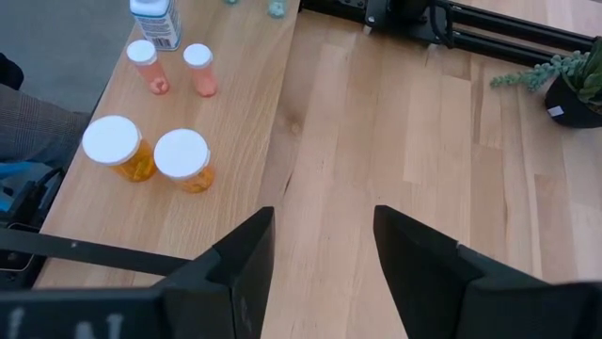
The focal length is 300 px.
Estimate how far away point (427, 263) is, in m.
0.073
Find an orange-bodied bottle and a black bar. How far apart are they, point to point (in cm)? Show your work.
Orange-bodied bottle: at (141, 52), depth ~ 29.6 cm
Black bar: at (44, 245), depth ~ 16.4 cm
Offset in the image plane ~ 15.6 cm
Depth offset = 29.6 - 16.4 = 13.2 cm
Straight-line distance = sqrt(offset in the image plane**2 + depth offset**2) = sqrt(15.6**2 + 13.2**2) = 20.4 cm
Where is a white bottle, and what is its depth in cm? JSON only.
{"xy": [162, 24], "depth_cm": 32.7}
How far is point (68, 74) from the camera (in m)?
1.265
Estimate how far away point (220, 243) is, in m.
0.075
